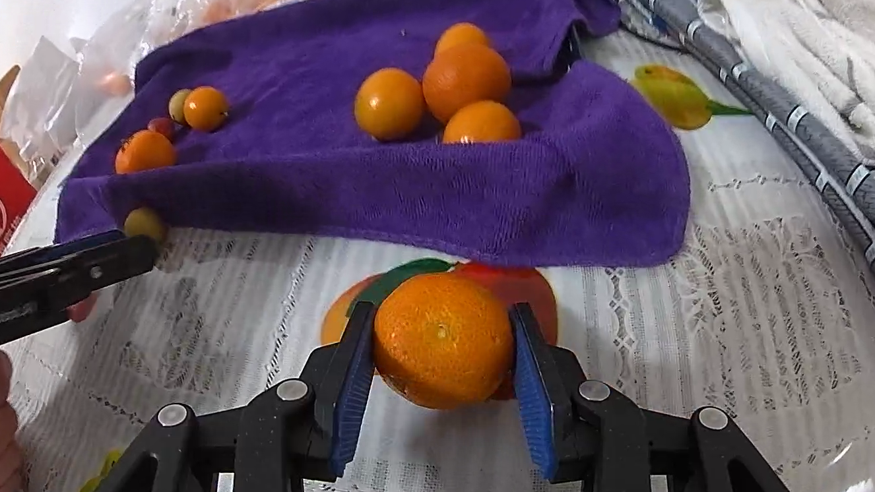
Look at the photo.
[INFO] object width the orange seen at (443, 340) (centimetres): 4
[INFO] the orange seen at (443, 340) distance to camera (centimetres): 10
